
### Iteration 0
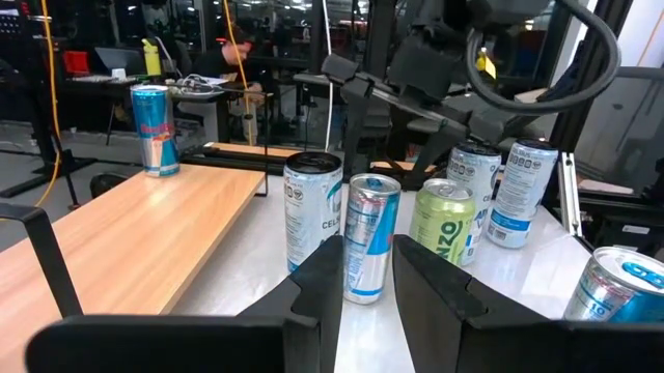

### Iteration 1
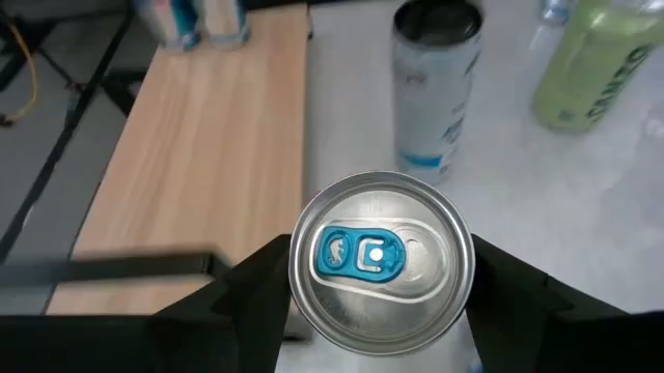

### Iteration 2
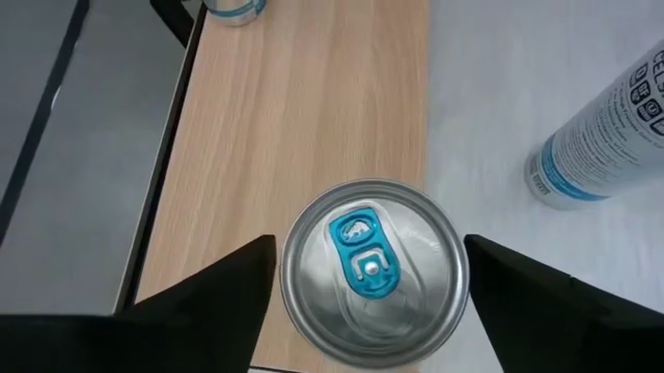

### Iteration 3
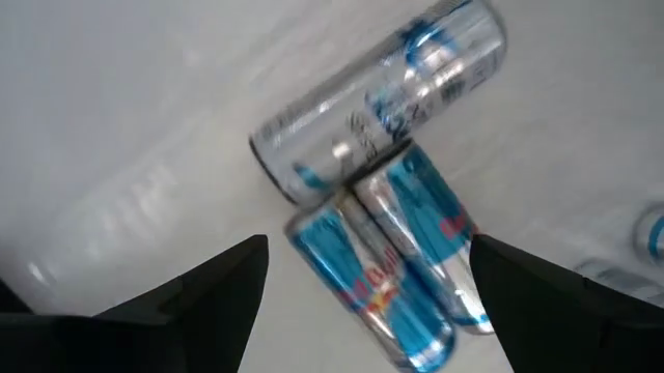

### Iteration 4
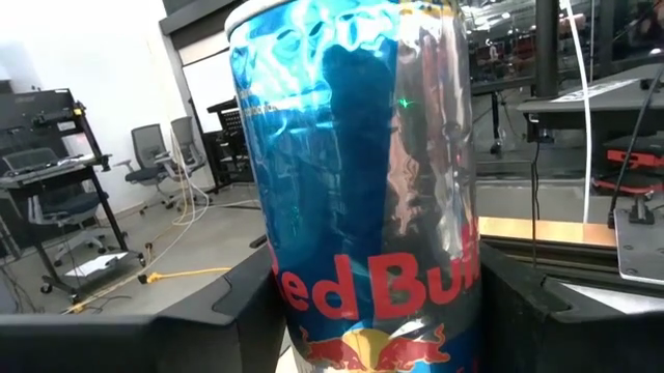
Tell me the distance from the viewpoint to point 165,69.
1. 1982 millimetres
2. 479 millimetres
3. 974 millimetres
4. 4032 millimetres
4.

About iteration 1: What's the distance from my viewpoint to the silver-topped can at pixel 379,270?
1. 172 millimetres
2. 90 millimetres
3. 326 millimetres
2.

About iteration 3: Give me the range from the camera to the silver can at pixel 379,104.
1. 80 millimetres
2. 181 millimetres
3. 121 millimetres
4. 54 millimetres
2.

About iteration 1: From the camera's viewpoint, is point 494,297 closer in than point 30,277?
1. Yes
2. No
1.

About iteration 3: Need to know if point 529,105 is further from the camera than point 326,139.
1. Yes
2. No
1.

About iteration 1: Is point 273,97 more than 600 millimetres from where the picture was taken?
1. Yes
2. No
2.

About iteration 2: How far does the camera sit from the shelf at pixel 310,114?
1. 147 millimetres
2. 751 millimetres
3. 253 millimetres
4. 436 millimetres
3.

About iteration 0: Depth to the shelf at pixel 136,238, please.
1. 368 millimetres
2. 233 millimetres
1.

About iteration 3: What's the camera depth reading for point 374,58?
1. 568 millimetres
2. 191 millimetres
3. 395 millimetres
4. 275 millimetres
2.

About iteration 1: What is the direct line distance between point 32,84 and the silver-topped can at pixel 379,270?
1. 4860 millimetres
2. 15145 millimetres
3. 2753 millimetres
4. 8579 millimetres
3.

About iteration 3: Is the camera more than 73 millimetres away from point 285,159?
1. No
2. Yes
2.

